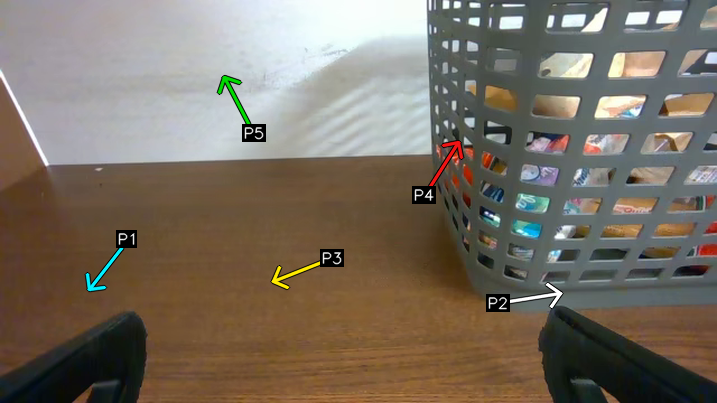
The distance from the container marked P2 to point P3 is 26 centimeters.
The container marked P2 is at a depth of 31 centimeters.
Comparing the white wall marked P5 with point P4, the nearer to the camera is point P4.
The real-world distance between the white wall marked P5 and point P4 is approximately 42 centimeters.
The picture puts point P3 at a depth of 36 centimeters.
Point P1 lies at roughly 36 centimeters from the camera.
